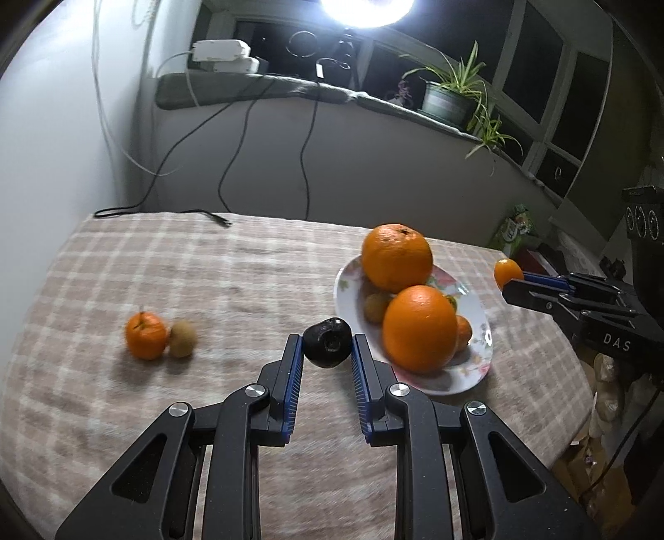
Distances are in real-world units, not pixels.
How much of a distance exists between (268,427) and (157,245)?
27.1 cm

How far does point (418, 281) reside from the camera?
0.228 m

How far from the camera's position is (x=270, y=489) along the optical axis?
0.118 m

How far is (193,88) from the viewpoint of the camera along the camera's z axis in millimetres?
363

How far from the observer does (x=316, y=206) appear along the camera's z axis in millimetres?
642

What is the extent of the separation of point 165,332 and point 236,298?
0.259 feet

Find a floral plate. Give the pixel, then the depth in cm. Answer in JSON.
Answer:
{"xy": [473, 374], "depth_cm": 19.3}

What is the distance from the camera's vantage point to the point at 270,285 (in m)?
0.256

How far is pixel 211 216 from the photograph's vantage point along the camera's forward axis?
317mm

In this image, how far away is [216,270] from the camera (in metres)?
0.250

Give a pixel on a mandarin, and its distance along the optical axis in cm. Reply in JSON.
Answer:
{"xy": [146, 335], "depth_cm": 15.1}

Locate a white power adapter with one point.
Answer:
[221, 52]

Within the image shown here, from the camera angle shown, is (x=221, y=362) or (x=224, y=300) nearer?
(x=221, y=362)

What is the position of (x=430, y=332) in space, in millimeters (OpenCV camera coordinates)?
(77, 43, 178)

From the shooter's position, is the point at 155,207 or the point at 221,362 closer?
the point at 221,362

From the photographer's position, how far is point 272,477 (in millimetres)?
125

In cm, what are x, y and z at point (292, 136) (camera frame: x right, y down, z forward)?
(-7.6, -30.5, 49.5)

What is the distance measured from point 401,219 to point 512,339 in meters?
0.515

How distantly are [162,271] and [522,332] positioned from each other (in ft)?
1.583

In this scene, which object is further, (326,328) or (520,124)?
(520,124)

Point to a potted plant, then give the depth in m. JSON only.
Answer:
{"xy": [448, 101], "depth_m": 0.528}

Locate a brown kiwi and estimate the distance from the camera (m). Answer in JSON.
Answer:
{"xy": [182, 339], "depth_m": 0.169}

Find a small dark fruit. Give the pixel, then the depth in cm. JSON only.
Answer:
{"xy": [327, 342], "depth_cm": 11.4}
